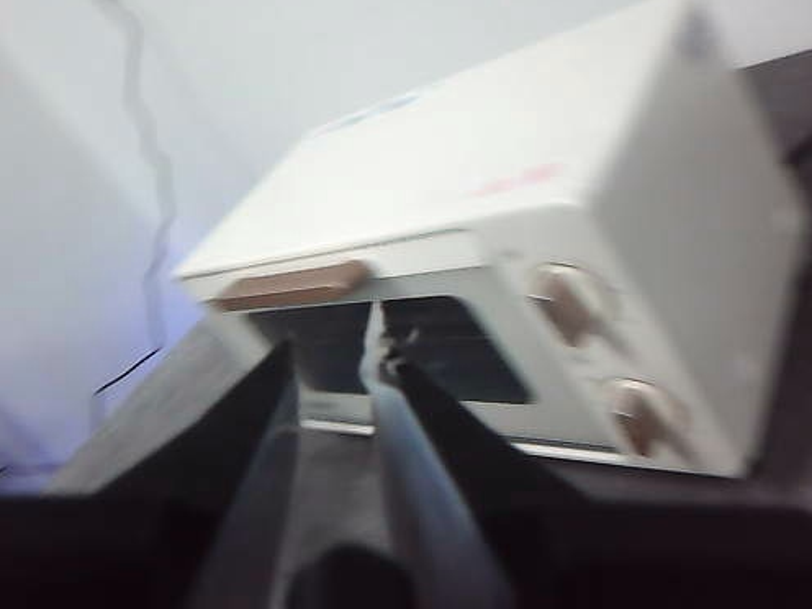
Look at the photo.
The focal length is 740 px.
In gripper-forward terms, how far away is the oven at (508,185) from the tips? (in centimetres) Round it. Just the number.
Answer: 21
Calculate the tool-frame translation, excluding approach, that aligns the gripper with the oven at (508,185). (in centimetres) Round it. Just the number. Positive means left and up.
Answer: (-8, -4)
